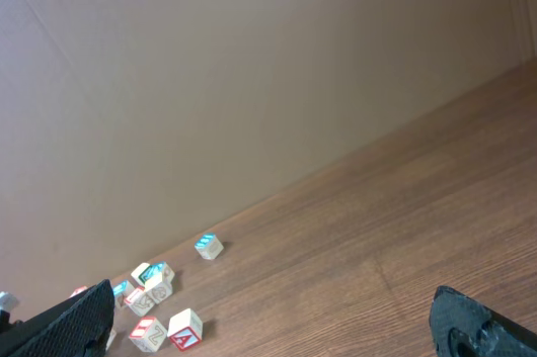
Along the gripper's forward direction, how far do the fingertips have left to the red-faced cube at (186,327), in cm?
20.0 cm

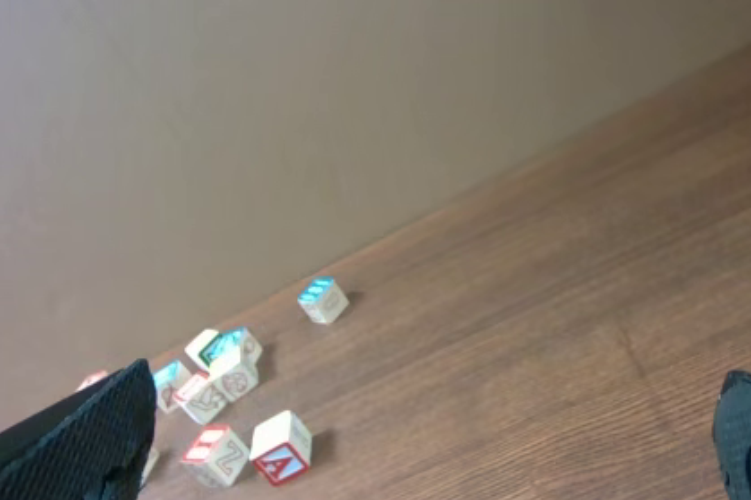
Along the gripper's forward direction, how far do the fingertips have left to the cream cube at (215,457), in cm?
21.6 cm

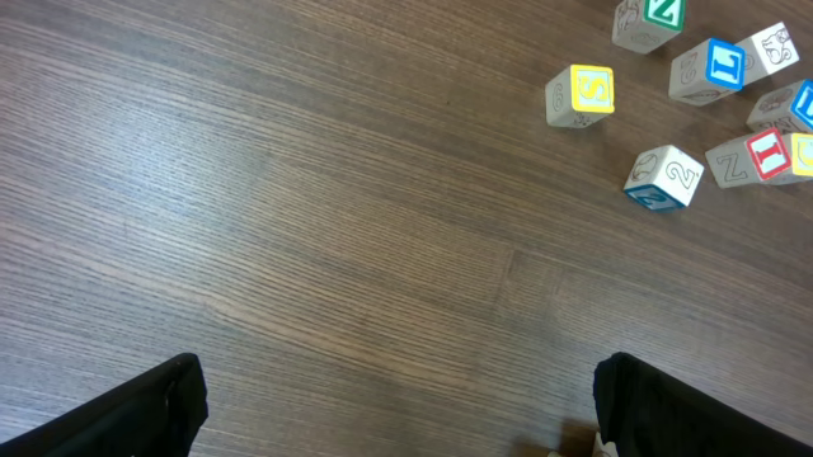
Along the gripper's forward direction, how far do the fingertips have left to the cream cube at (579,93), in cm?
19.2 cm

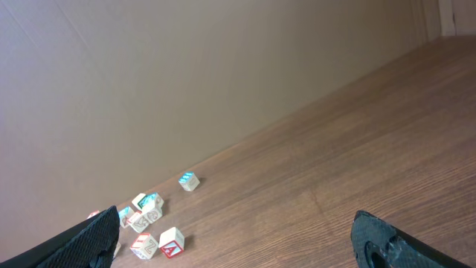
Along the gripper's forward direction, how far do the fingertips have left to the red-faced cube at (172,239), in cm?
20.2 cm

